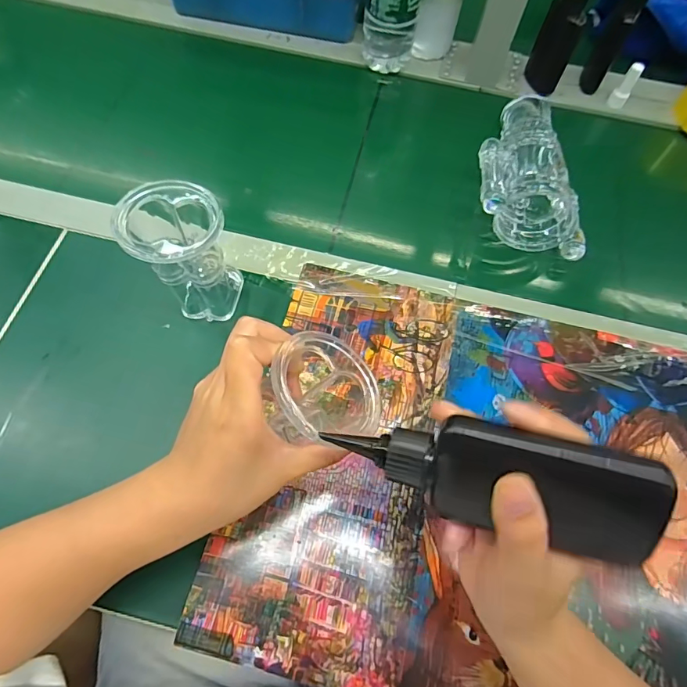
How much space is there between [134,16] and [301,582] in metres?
0.708

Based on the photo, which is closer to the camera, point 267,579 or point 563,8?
point 267,579

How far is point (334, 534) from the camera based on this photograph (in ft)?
1.130

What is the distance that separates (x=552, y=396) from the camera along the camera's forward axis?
40.0cm

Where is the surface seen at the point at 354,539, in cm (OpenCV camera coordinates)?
(0.8, 15.0, 34.4)

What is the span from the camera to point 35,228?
1.458 feet

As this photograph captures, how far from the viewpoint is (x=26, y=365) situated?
0.389 metres

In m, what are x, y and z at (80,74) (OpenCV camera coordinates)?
(-0.481, -0.492, 0.822)

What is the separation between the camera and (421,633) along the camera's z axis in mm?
320

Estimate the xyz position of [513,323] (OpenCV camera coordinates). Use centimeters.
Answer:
(16.2, -1.9, 42.8)

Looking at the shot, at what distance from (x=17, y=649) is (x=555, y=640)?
306 mm

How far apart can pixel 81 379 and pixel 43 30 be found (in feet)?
2.311

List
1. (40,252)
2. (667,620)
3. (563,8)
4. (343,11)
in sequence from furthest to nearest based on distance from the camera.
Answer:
(343,11), (563,8), (40,252), (667,620)

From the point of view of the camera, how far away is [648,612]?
329mm

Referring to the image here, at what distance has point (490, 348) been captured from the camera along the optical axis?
415 mm

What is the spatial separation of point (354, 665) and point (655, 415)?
32.2 centimetres

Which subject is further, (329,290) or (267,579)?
(329,290)

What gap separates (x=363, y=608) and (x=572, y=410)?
0.788 ft

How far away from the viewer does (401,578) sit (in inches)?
13.13

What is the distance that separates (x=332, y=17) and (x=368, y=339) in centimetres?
43.5

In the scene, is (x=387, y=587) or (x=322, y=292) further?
(x=322, y=292)

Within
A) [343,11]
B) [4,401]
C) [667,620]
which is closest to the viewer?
[667,620]

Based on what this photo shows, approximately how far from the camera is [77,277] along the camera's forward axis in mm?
430
